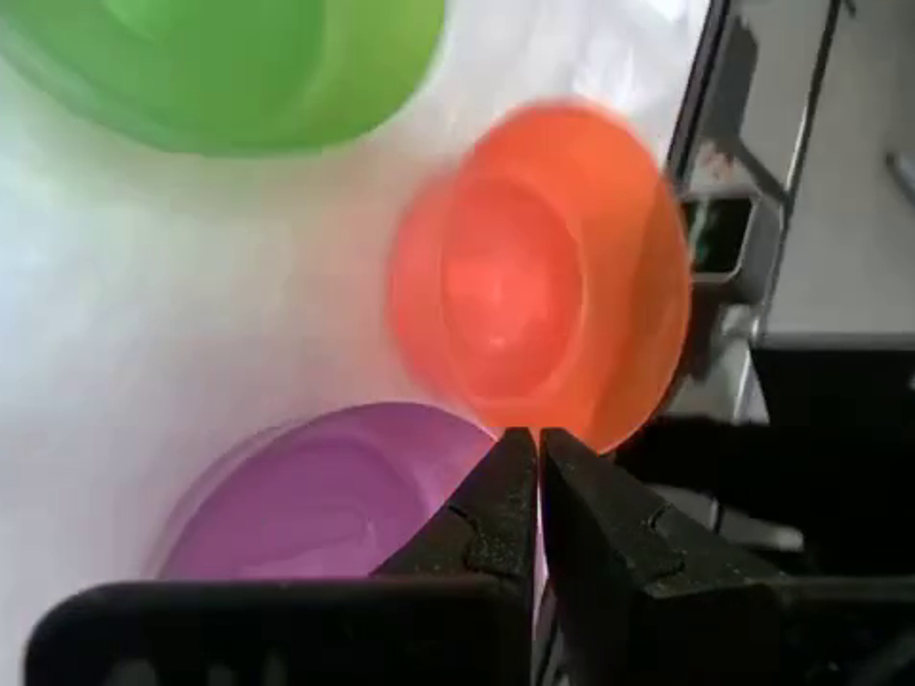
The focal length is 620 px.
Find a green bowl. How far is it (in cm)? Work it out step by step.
Location: (218, 77)
Edge pixels: (29, 78), (422, 78)
Size in pixels = 422 - 29 = 393 px
Physical size ~ 11.7 cm
Distance from the camera = focal length * physical size / size in pixels = 620 * 11.7 / 393 = 18.5 cm
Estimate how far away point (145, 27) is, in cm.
16.6
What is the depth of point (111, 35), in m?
0.160
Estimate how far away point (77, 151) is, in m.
0.160
